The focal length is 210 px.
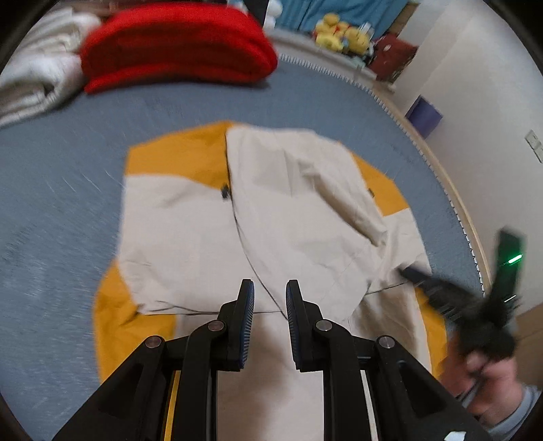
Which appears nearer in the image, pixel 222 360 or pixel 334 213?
pixel 222 360

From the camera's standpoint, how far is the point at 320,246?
31.5cm

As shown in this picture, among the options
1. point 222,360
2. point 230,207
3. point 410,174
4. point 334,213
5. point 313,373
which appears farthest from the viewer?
point 410,174

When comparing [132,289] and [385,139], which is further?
[385,139]

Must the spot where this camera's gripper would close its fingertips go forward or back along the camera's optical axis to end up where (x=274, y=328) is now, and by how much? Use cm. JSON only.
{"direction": "forward", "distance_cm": 10.6}

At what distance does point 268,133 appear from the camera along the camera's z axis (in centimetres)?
34.7

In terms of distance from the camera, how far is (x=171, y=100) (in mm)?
416

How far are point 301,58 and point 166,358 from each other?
1.26m

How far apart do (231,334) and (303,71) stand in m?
1.12

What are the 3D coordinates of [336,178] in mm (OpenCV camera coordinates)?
(113, -87, 337)

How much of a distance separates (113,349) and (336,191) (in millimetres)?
394

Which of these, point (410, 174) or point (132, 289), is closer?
point (132, 289)

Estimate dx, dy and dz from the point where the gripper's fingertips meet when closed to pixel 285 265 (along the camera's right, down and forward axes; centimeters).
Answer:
(2.1, 1.5, 15.4)

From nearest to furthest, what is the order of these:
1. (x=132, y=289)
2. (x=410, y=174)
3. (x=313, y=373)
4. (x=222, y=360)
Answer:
(x=222, y=360), (x=132, y=289), (x=313, y=373), (x=410, y=174)

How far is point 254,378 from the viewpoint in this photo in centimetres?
20.1

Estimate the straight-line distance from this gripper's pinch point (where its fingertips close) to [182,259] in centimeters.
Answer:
14.6

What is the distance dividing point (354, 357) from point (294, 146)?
338 mm

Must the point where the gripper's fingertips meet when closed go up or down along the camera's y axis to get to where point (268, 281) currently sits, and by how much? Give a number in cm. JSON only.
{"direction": "down", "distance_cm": 3.3}

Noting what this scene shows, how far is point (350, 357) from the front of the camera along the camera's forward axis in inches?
2.34

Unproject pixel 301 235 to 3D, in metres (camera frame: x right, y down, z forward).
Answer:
(0.047, 0.009, 0.316)

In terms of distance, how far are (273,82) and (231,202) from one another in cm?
58.0

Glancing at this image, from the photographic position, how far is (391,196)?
46.1 centimetres

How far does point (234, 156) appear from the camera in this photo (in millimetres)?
301

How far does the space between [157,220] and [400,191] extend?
60.8 cm

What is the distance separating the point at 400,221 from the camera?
1.360 feet

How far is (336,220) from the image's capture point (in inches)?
13.71

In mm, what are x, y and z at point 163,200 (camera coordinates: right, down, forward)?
(-148, -39, 258)
